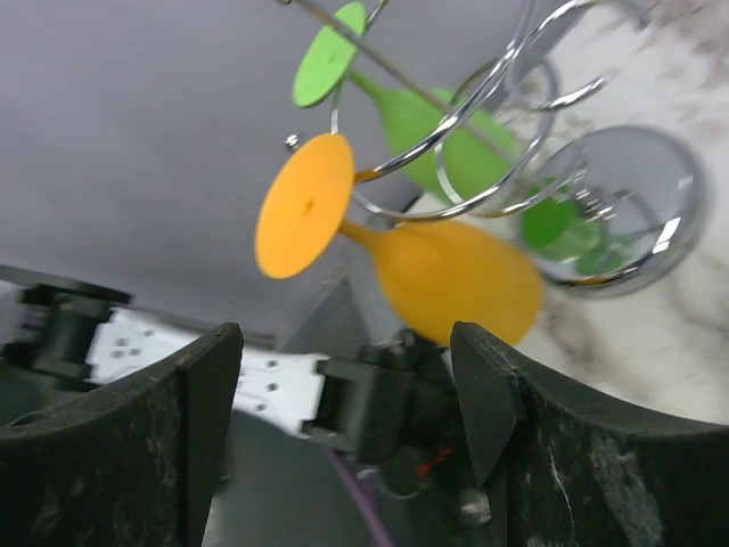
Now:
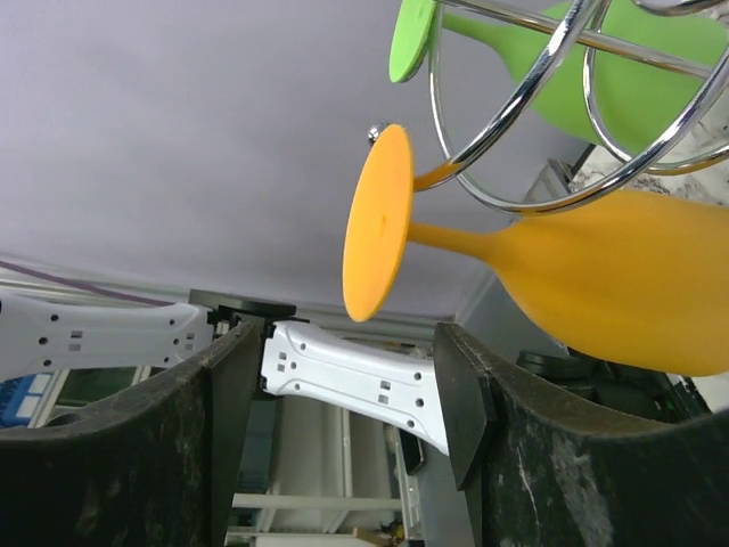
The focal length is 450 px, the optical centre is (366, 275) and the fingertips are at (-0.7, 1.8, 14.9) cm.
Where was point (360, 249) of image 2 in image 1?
[279, 226]
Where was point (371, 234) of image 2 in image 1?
[293, 214]
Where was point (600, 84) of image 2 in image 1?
[446, 149]
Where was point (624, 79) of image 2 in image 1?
[460, 149]
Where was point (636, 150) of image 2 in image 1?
[467, 197]
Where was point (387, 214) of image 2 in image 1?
[316, 199]
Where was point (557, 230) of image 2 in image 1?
[424, 238]
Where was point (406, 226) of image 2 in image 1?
[343, 209]
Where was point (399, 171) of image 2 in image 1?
[338, 168]
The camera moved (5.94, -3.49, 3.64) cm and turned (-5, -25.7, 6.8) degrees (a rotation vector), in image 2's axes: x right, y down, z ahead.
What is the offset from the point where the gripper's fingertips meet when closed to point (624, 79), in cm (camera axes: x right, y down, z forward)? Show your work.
In image 1: (460, 149)
Lens distortion: small
With the camera's turn undone = (460, 149) rotated by (5, 25.7, -6.8) degrees = (694, 43)
Shift in x = 694 - 624 = 70 px
Pixels from centre = 694 - 366 = 328 px
Depth = (focal length × move right - pixels from centre × move ahead) / shift = (450 × 5.94 - 328 × 3.64) / 70 = (2673 - 1193.92) / 70 = 1479.08 / 70 = 21.1 cm
Right of the camera ≈ 12.3 cm
Down from the camera ≈ -9.3 cm
Offset = (right, down, depth) - fingertips = (12.3, -9.3, 21.1) - (-0.7, 1.8, 14.9) = (13.0, -11.1, 6.2) cm
Between the fingers? no
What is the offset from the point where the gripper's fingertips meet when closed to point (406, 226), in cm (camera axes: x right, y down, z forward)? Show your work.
In image 1: (343, 209)
Lens distortion: small
With the camera's turn undone = (343, 209) rotated by (5, 25.7, -6.8) degrees = (545, 151)
Shift in x = 545 - 406 = 139 px
Pixels from centre = 545 - 366 = 179 px
Depth = (focal length × move right - pixels from centre × move ahead) / shift = (450 × 5.94 - 179 × 3.64) / 139 = (2673 - 651.56) / 139 = 2021.44 / 139 = 14.5 cm
Right of the camera = (x - centre x) × depth / focal length = (406 - 366) × 14.5 / 450 = 1.3 cm
Down from the camera = (y - centre y) × depth / focal length = (226 - 275) × 14.5 / 450 = -1.6 cm
Offset = (right, down, depth) - fingertips = (1.3, -1.6, 14.5) - (-0.7, 1.8, 14.9) = (2.0, -3.4, -0.4) cm
Between the fingers? no
